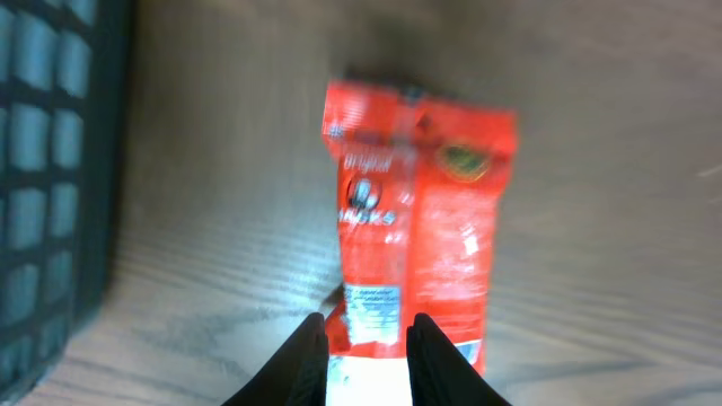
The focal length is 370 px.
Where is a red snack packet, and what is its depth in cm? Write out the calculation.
Location: (422, 150)
Edge pixels: (387, 357), (425, 97)
Span in the image = √((425 − 387)² + (357 − 97)²) = 263 px
Real span ≈ 14.7 cm
Depth = focal length × real span / span in the image = 370 × 14.7 / 263 = 20.7 cm
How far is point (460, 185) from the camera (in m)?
0.192
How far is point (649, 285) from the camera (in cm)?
23.1
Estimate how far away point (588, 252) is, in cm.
23.0
